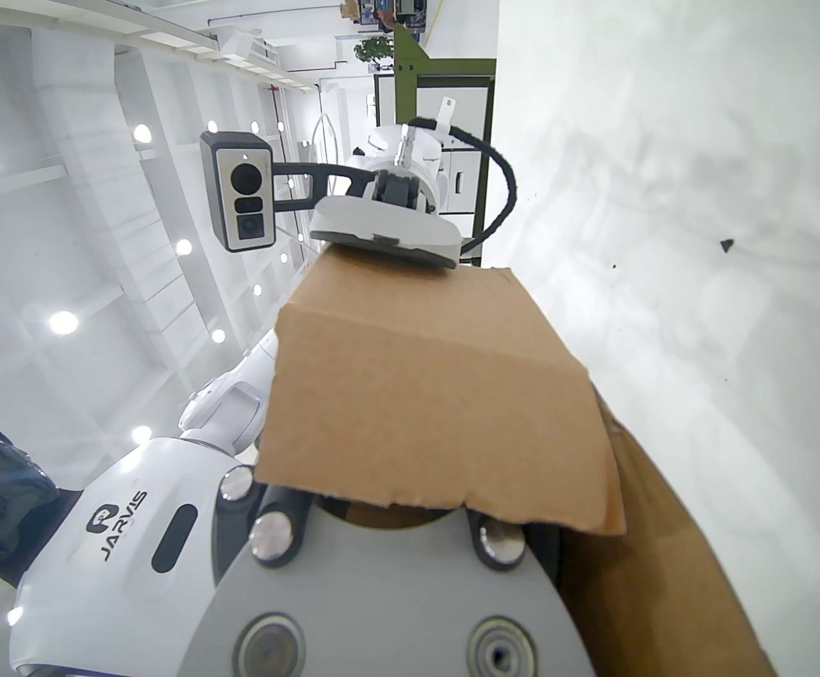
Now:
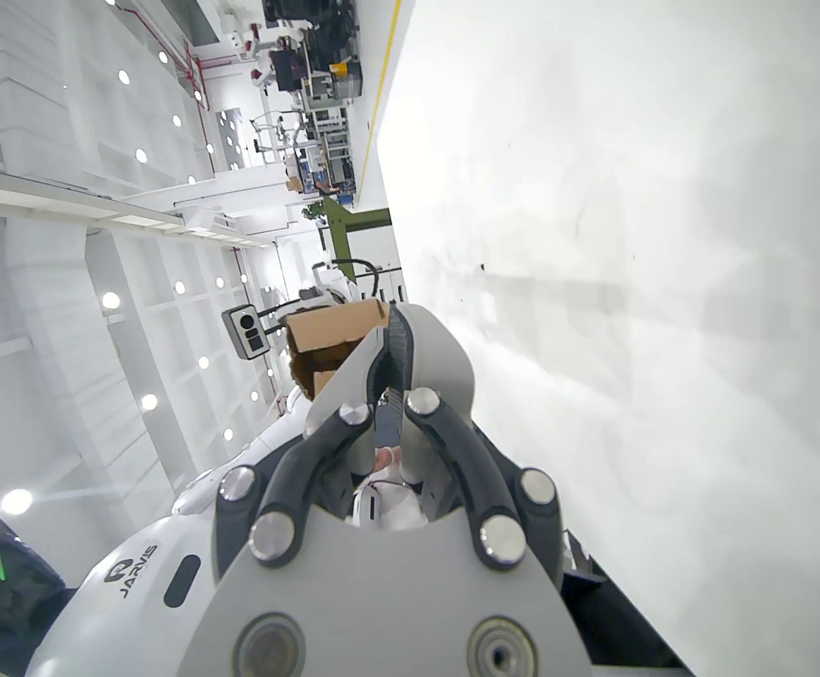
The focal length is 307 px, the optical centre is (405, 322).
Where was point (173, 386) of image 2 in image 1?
[207, 235]
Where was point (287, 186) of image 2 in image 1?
[341, 11]
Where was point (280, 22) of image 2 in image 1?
out of view
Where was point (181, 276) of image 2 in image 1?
[214, 114]
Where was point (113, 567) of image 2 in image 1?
[97, 511]
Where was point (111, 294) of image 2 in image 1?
[143, 127]
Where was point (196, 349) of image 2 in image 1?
hidden
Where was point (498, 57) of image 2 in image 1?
out of view
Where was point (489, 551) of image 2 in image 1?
on the gripper
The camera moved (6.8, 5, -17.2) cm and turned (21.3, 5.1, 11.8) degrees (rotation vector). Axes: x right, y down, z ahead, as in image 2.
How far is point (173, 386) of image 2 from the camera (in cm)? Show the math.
In image 1: (207, 235)
Lens distortion: too large to triangulate
Depth ≈ 448.3 cm
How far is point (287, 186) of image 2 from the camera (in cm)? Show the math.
In image 1: (341, 11)
Lens distortion: too large to triangulate
Depth ≈ 482.6 cm
